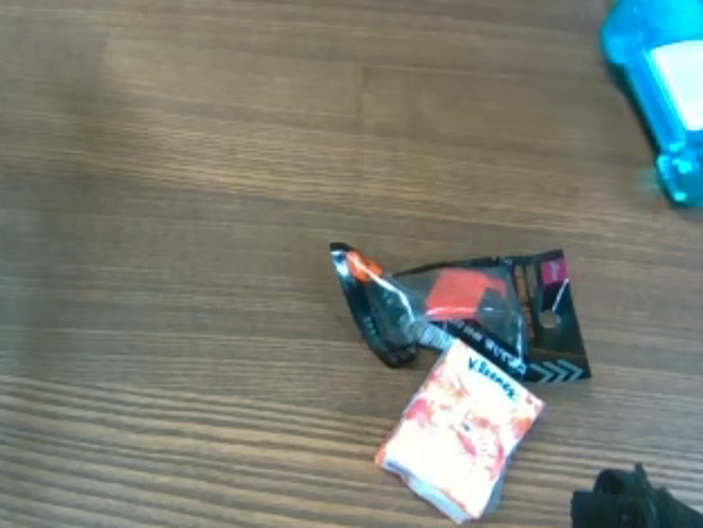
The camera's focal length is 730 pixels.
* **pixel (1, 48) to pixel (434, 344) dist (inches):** 12.2
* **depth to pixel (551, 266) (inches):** 16.9
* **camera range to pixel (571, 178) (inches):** 18.8
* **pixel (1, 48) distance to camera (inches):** 16.4
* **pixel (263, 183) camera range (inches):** 16.7
